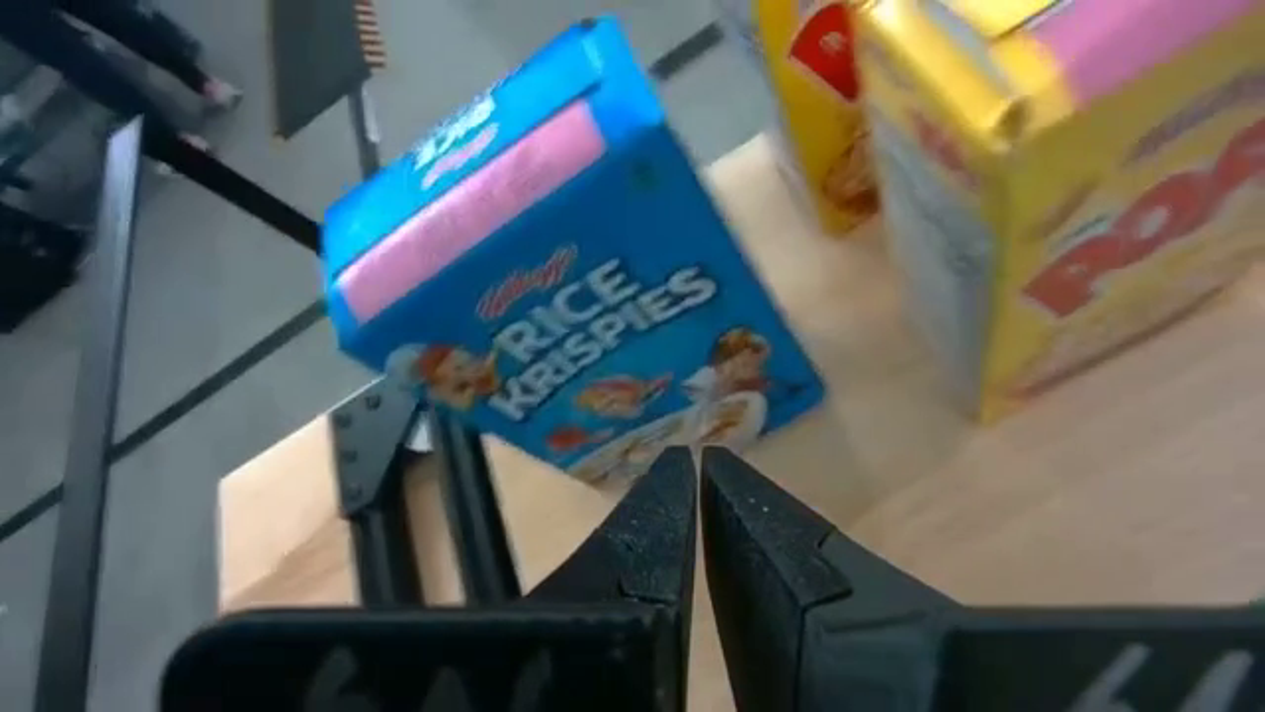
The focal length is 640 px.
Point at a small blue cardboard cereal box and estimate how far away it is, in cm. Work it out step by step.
Pixel: (546, 287)
Edge pixels: (411, 379), (713, 205)
Span in pixels = sqrt((713 - 411)**2 + (379 - 205)**2) = 349 px
Real span ~ 6.5 cm
Distance = focal length * real span / span in pixels = 640 * 6.5 / 349 = 11.9 cm
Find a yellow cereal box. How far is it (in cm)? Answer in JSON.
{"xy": [1064, 115], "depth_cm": 7.7}
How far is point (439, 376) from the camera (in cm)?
12.5
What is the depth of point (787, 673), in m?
0.062
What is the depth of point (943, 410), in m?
0.184
